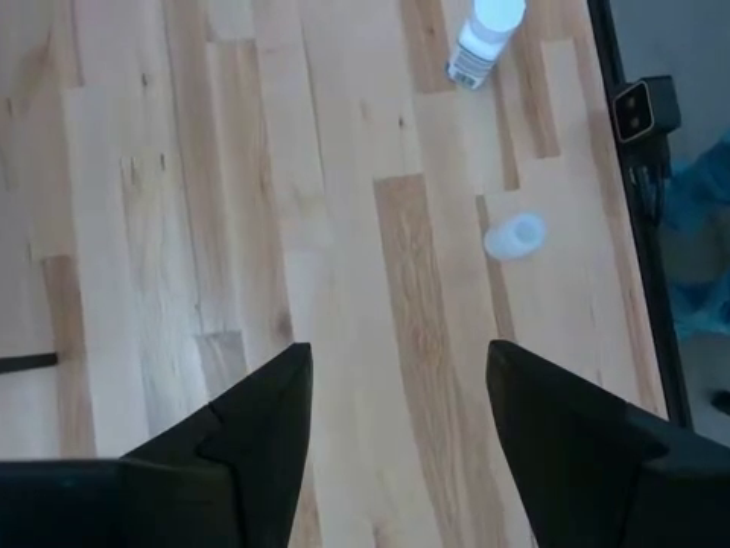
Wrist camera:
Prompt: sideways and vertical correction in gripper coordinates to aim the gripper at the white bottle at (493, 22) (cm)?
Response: Shift 9.5 cm right and 11.3 cm up.

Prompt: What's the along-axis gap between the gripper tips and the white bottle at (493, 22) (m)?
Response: Approx. 0.324 m.

